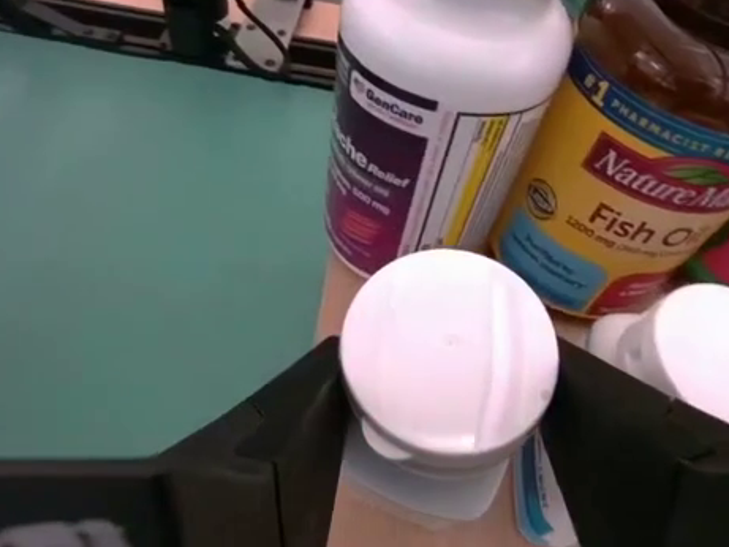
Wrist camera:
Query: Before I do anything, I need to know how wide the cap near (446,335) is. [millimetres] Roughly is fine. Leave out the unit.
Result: 39
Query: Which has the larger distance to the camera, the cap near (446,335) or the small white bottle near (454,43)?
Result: small white bottle
